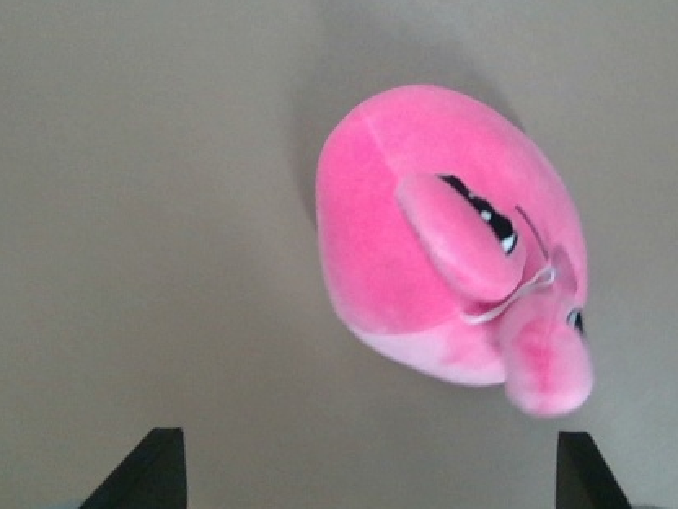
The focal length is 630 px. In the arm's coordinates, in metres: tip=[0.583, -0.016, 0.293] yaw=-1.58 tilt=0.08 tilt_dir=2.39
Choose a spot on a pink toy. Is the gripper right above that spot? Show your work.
Pink toy: at (449, 229)
Where the gripper would land: (405, 326)
Offset right in the picture ≈ 0.022 m
Offset up in the picture ≈ 0.053 m
Picture right, in the arm's axes = (cos(yaw), sin(yaw)) = (cos(-1.58), sin(-1.58)) = (-0.009, -1.000)
Picture up, in the arm's axes = (-sin(yaw), cos(yaw)) = (1.000, -0.009)
Move = offset right × picture right + offset up × picture up = 0.022 × (-0.009, -1.000) + 0.053 × (1.000, -0.009) = (0.053, -0.022) m
Goal = tip + move = (0.583, -0.016) + (0.053, -0.022) = (0.636, -0.038) m
Distance to move = √(0.053² + (-0.022)²) = 0.057 m
Lined up (within 0.02 m)? 0.057 ≥ 0.02, so no
